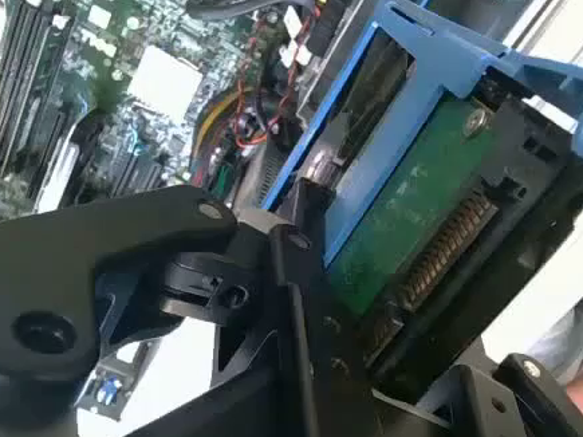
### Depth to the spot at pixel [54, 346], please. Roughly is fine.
3 in.

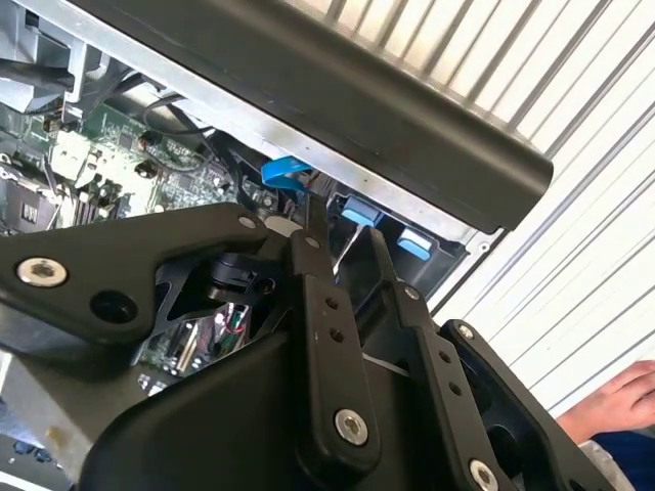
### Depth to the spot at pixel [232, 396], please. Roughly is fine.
3 in.

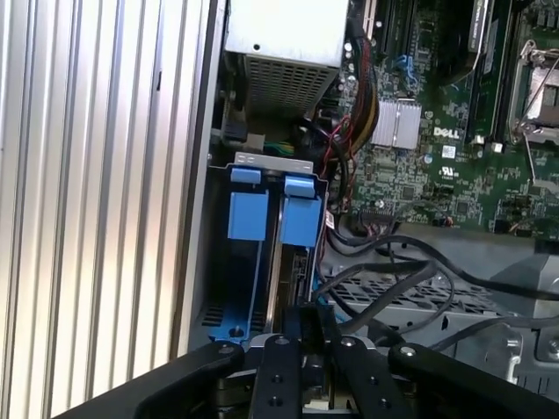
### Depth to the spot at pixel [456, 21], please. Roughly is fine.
12 in.

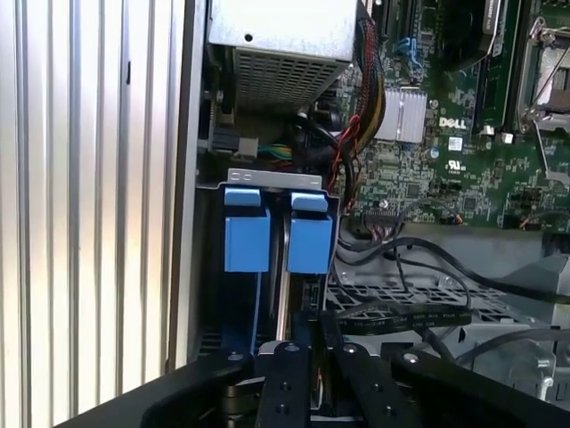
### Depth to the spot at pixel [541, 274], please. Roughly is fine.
11 in.

